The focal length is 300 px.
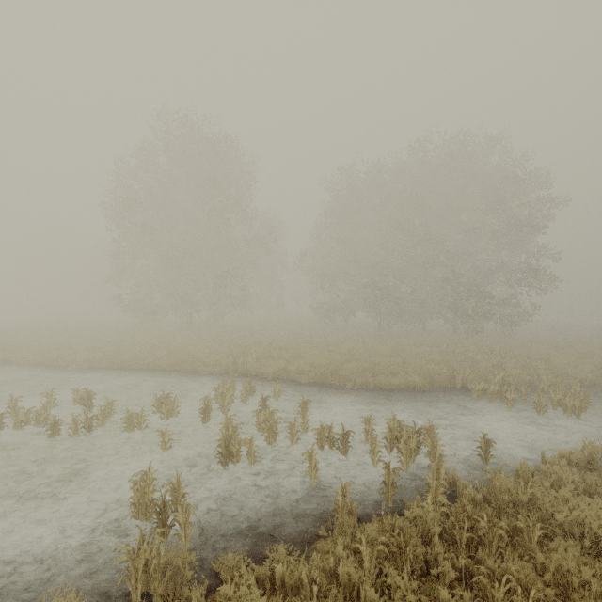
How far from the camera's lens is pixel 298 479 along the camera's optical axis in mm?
6422

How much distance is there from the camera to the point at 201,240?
26.6m

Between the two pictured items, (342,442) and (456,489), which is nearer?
(456,489)

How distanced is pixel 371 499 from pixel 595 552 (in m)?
3.21

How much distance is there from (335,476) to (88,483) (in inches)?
204

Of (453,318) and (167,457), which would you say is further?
(453,318)

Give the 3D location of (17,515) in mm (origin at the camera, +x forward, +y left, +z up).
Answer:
(5324, 5016, -3802)

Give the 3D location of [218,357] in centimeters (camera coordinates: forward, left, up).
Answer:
(1619, 443, -306)

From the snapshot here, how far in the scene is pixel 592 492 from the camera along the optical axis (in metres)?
5.73

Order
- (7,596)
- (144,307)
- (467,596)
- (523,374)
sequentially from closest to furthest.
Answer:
(467,596) < (7,596) < (523,374) < (144,307)

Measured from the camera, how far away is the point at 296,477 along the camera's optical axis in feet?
21.3

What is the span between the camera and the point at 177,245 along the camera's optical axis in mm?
23594

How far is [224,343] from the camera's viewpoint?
19.8m

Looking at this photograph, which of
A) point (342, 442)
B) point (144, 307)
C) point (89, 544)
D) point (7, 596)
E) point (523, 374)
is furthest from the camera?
point (144, 307)

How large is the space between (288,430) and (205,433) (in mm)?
2371

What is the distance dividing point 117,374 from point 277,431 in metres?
9.32

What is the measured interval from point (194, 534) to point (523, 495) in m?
5.37

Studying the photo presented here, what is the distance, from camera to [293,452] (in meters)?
7.56

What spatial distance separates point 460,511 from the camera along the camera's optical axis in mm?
4555

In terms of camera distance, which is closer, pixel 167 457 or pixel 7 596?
pixel 7 596

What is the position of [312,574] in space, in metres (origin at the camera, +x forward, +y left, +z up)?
(3.84, -0.15, -3.48)

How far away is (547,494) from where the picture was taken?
5.35 meters
